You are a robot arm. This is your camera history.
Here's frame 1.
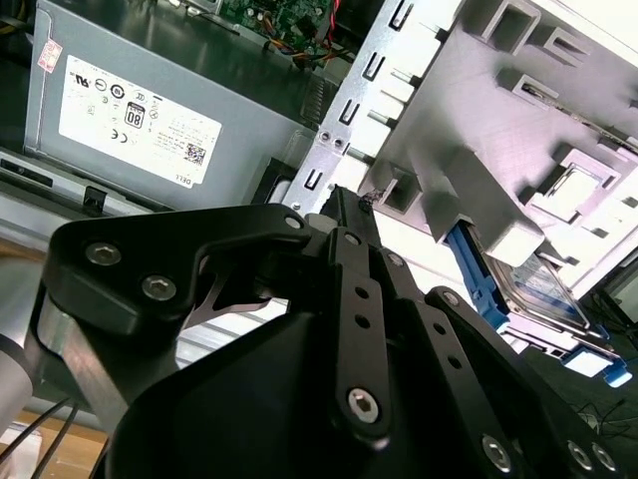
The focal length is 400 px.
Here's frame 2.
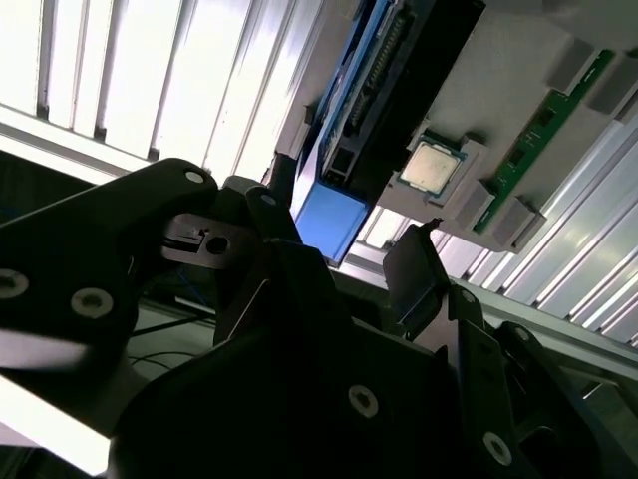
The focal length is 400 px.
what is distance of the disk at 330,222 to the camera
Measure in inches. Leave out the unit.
5.6

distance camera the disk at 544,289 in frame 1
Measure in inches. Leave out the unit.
12.2

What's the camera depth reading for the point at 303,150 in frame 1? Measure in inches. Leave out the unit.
8.0

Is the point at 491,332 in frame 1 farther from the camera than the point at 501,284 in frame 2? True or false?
False.

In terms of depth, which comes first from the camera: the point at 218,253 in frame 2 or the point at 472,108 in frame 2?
point at 218,253 in frame 2

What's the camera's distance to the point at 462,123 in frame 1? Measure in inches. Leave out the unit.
13.6

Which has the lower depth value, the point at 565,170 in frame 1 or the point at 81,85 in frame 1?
point at 81,85 in frame 1

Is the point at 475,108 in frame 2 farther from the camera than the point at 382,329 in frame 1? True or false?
True.

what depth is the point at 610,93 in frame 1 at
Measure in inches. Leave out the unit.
12.9

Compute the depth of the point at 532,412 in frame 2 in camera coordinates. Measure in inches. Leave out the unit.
3.8

